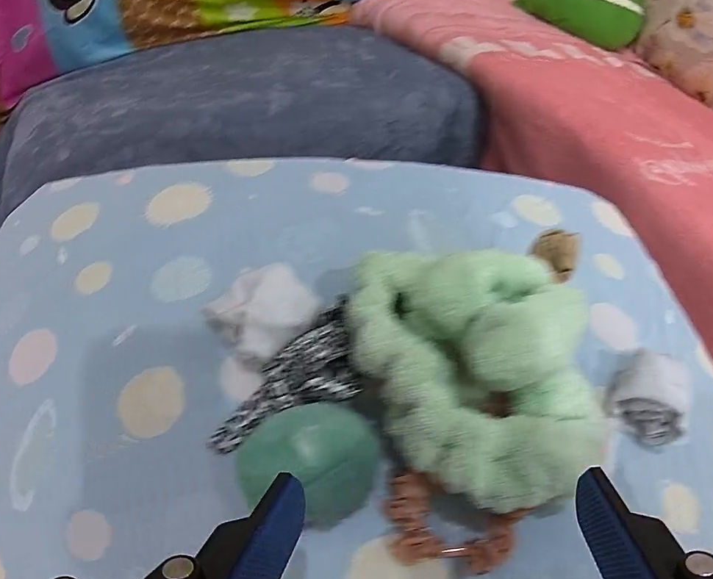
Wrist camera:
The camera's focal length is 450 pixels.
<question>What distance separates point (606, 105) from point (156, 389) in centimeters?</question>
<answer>67.3 cm</answer>
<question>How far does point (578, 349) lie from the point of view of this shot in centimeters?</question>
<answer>29.9 cm</answer>
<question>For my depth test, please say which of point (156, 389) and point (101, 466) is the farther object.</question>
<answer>Point (156, 389)</answer>
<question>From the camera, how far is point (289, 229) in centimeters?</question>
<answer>35.9 cm</answer>
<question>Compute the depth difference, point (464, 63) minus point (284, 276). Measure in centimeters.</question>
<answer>39.2 cm</answer>
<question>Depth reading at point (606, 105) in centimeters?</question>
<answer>56.7 cm</answer>
